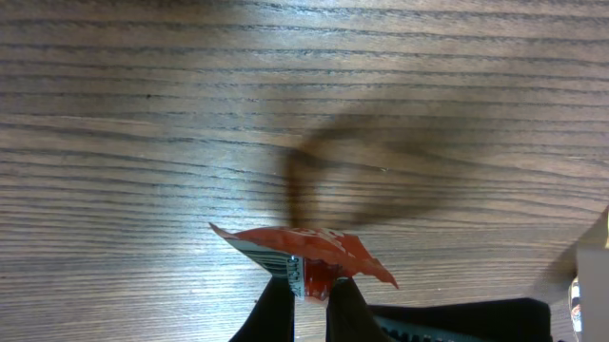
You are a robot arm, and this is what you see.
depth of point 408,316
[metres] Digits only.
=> 0.135
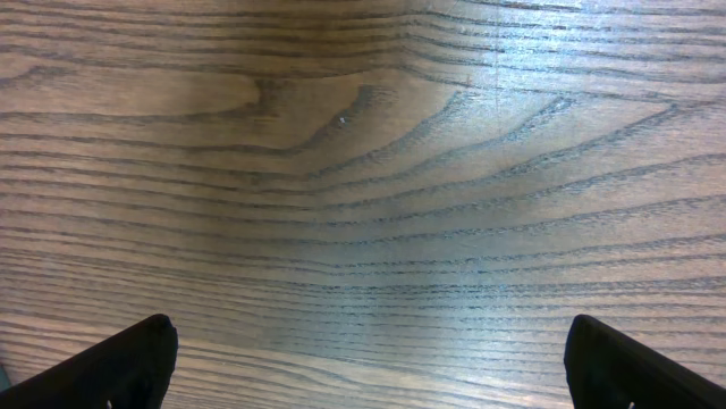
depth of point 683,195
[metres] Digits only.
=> 0.121
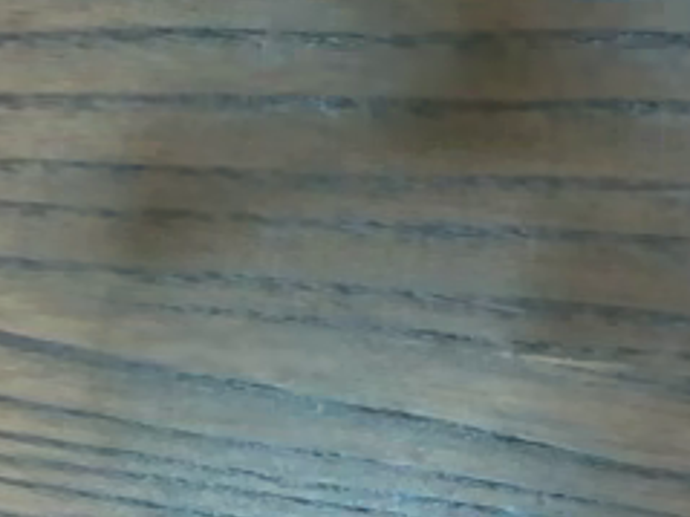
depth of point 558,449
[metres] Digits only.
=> 0.126
